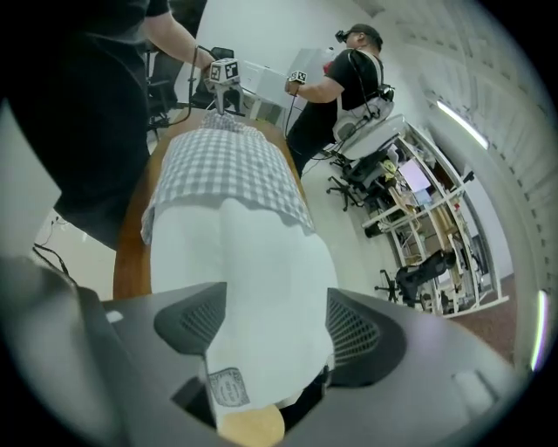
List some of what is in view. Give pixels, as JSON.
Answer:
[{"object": "white pillow", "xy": [253, 252]}]

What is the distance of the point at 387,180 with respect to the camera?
1682mm
